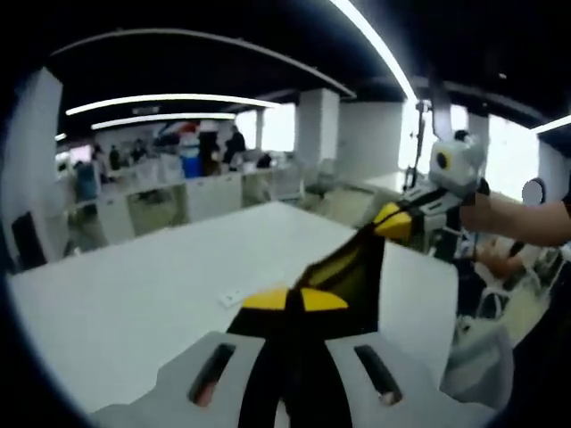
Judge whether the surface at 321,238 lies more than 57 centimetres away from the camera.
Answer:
yep
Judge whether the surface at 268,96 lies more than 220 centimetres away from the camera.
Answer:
yep
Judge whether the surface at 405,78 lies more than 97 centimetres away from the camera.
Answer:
yep
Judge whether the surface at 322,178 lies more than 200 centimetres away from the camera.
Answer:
yep
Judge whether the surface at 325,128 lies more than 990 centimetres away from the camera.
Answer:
nope
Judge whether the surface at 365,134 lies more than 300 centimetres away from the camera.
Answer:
yep
